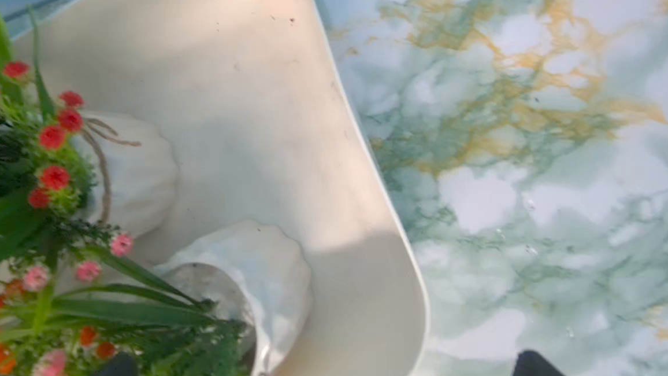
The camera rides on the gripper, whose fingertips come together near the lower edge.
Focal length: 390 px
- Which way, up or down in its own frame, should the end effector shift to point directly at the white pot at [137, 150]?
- For pointing at the white pot at [137, 150], the required vertical shift in gripper coordinates is down.
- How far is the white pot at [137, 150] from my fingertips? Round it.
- The fingertips are 20 centimeters from the white pot at [137, 150].
